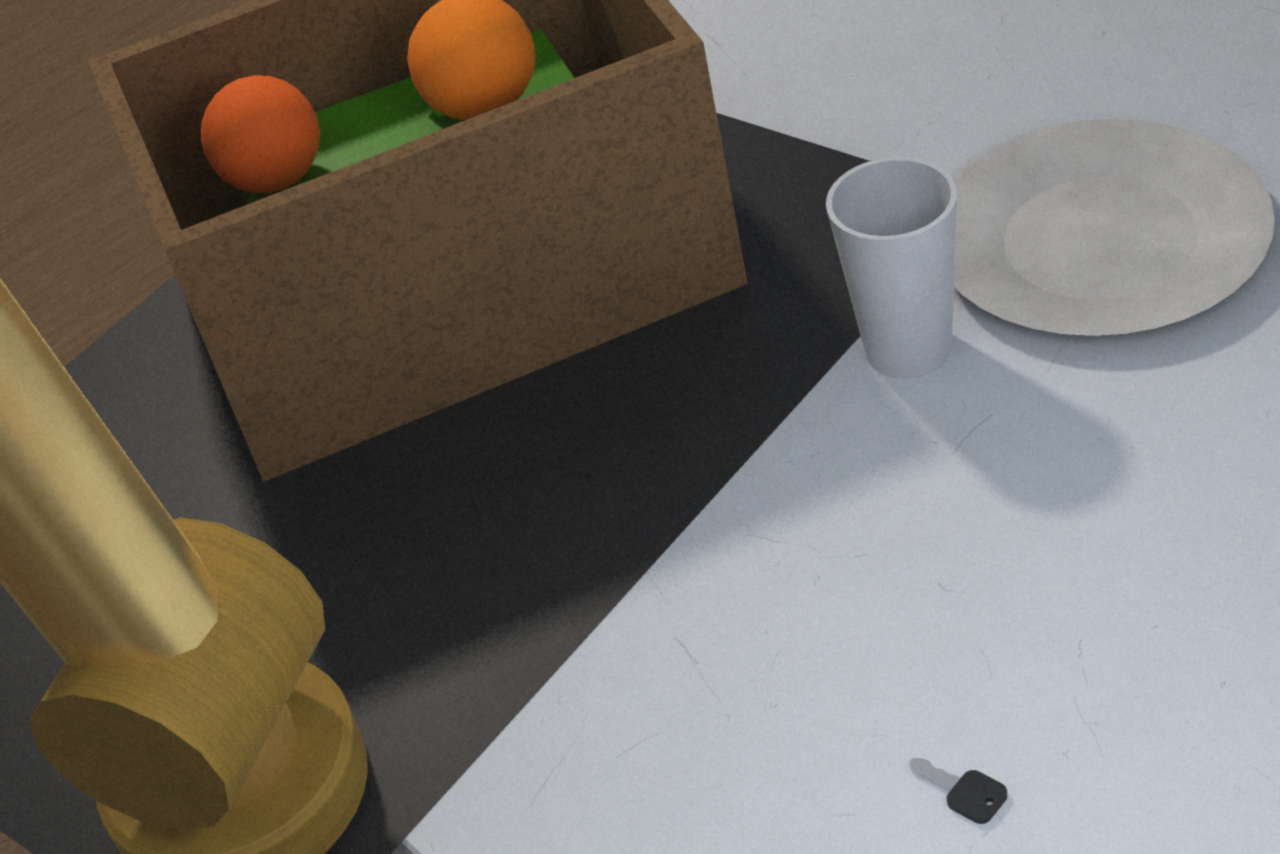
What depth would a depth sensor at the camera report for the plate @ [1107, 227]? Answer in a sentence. Seen from the camera, the plate @ [1107, 227] lies at a depth of 1.223 m.
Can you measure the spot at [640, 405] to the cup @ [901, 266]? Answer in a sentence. The 3D distance between the spot at [640, 405] and the cup @ [901, 266] comes to 0.175 m.
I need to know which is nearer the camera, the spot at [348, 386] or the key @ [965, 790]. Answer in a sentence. Weighing the spot at [348, 386] against the key @ [965, 790] for camera distance, the nearer is the key @ [965, 790].
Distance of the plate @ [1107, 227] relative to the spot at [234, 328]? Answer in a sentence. The vector from the spot at [234, 328] to the plate @ [1107, 227] has a length of 0.493 m.
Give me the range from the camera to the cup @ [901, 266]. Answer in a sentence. By my estimate, the cup @ [901, 266] is 1.104 m from the camera.
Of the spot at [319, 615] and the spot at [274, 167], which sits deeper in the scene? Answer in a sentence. From the camera's viewpoint, the farther of the spot at [319, 615] and the spot at [274, 167] is the spot at [274, 167].
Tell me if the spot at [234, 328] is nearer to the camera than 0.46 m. No
